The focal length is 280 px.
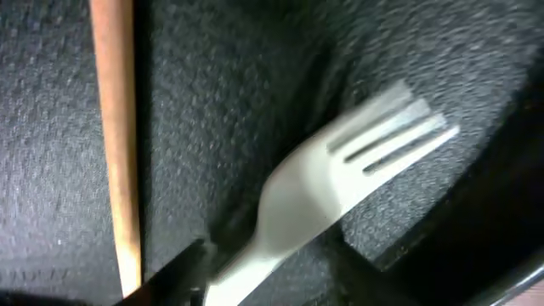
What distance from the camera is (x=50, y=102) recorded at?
2.91 inches

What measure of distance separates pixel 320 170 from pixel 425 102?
0.101 feet

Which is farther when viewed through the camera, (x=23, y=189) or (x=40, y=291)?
(x=40, y=291)

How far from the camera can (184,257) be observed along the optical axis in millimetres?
76

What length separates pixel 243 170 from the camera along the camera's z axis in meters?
0.081

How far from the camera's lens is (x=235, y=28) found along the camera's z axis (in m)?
0.062

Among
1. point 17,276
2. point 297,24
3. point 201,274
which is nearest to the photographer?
point 297,24

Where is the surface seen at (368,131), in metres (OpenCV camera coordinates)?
(0.026, -0.005, 0.071)

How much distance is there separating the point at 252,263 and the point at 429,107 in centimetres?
7.2

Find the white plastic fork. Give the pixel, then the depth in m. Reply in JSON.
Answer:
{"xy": [341, 178], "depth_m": 0.077}

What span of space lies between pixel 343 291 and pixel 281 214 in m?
0.028

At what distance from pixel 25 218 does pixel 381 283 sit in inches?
4.63

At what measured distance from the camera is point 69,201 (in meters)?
0.091

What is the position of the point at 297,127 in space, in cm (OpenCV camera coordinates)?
(0.7, -0.7, 7.3)

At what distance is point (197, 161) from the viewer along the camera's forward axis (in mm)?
80

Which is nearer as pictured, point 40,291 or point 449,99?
point 449,99

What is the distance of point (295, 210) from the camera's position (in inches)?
3.25

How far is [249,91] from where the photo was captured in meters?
0.069
